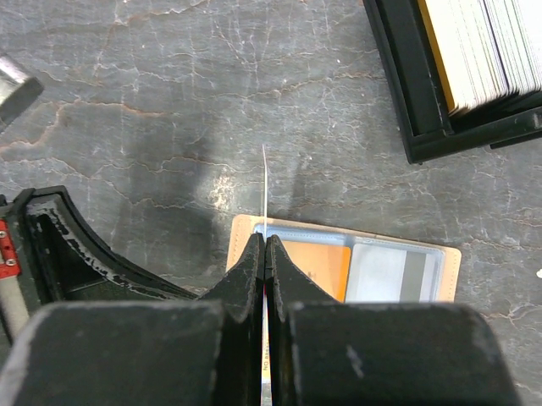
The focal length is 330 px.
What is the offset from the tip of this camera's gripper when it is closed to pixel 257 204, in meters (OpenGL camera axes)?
(-0.006, 0.018, -0.087)

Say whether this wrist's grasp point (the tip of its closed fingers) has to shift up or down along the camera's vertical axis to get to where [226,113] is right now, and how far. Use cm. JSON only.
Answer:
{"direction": "up", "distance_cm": 8.2}

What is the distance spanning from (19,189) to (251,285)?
0.814 feet

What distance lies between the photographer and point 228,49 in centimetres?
23.8

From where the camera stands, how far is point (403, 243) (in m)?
0.23

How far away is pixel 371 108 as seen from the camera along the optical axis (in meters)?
0.23

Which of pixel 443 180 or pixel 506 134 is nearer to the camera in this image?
pixel 506 134

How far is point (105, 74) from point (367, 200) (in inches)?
8.41

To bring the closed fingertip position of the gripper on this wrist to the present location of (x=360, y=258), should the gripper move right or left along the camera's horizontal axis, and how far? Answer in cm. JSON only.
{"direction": "right", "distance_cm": 6.4}

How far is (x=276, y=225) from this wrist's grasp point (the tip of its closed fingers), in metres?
0.08

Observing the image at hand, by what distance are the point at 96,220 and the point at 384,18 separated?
0.24 m

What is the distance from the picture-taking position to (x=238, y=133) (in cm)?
23.7

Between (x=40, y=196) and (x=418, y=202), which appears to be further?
(x=418, y=202)

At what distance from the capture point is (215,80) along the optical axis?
0.24m

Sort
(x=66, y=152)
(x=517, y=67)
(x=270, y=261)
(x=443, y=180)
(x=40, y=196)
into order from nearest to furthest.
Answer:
(x=270, y=261) → (x=40, y=196) → (x=517, y=67) → (x=443, y=180) → (x=66, y=152)

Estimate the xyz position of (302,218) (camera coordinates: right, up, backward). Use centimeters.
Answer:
(2.3, -1.0, -23.4)

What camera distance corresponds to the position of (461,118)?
182 mm

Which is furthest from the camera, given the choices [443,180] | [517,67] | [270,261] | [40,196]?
[443,180]

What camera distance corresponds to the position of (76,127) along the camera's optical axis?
248mm

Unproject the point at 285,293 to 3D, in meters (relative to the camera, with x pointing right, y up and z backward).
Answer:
(0.004, -0.023, -0.084)

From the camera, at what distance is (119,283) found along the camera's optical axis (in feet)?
0.47

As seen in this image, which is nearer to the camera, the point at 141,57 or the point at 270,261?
the point at 270,261

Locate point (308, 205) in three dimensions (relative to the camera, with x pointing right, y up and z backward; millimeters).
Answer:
(27, -1, -233)

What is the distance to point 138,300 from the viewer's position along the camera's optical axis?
0.16 meters

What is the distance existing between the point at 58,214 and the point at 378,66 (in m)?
0.21

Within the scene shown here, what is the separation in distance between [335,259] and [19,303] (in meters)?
0.17

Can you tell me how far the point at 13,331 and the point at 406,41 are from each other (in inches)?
9.04
